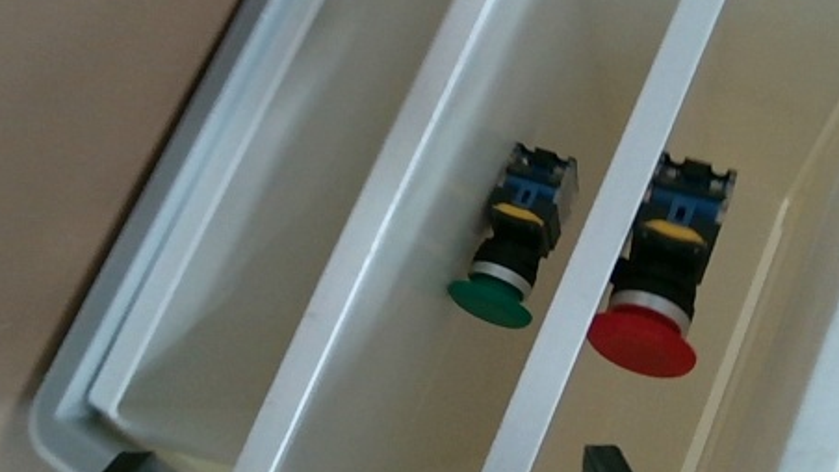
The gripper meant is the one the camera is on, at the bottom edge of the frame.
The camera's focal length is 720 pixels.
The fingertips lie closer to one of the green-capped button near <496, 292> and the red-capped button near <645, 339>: the red-capped button.
